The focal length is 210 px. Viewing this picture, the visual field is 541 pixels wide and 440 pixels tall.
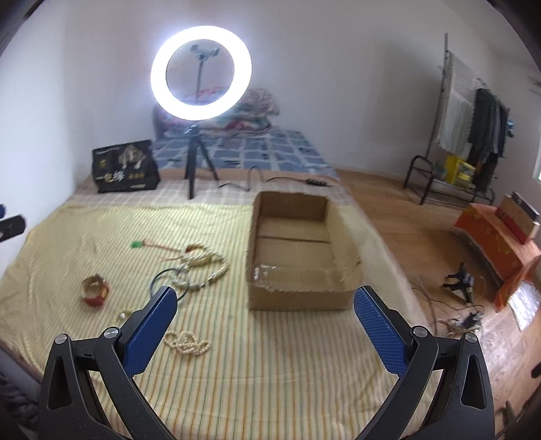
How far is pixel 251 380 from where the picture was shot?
20.1 centimetres

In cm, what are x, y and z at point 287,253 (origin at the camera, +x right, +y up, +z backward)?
(3.2, -6.2, -39.1)

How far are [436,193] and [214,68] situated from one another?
2447 mm

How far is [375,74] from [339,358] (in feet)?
6.64

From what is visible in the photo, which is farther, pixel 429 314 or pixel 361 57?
pixel 361 57

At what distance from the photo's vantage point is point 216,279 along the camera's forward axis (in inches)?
12.92

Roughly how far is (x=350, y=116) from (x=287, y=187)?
1.42 metres

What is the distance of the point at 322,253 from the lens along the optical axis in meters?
0.40

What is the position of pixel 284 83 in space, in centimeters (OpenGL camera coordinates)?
(11.5, 110.1, -144.5)

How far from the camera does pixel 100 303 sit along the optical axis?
238mm

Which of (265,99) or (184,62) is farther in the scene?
(184,62)

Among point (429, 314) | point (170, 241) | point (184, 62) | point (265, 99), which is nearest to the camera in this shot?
point (170, 241)

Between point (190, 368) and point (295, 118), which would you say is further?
point (295, 118)

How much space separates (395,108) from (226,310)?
2.10m

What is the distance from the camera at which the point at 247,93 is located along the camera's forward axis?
1074mm

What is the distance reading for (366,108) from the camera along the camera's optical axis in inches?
60.82

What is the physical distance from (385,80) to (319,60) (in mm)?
633

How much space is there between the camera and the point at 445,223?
1.28 m

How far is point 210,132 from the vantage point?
119.3 cm

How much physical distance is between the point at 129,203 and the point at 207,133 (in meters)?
0.86

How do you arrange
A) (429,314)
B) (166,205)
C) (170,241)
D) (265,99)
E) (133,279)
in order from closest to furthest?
(133,279) → (170,241) → (166,205) → (429,314) → (265,99)

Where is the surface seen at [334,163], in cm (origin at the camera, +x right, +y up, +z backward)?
(60.0, 52.7, -186.2)

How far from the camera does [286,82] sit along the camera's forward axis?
144.1 cm
